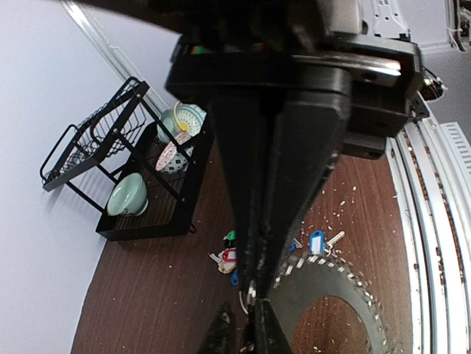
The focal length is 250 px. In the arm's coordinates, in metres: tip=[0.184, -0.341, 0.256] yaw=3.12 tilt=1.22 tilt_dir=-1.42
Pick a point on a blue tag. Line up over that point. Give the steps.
Blue tag: at (316, 243)
Where the gripper would land: (333, 344)
Offset right in the picture ≈ -0.001 m
Offset up in the picture ≈ 0.148 m
Picture right, in the arm's axes = (cos(yaw), sin(yaw)) = (cos(3.12), sin(3.12)) = (-1.000, 0.022)
Picture up, in the arm's axes = (-sin(yaw), cos(yaw)) = (-0.022, -1.000)
Move = offset right * picture right + offset up * picture up = -0.001 * (-1.000, 0.022) + 0.148 * (-0.022, -1.000) = (-0.002, -0.148) m
New position = tip + move = (0.184, -0.341) + (-0.002, -0.148) = (0.182, -0.489) m
Distance to move = sqrt((-0.002)^2 + (-0.148)^2) = 0.148 m
Lined up before the move (within 0.02 m)? 0.148 >= 0.02, so no
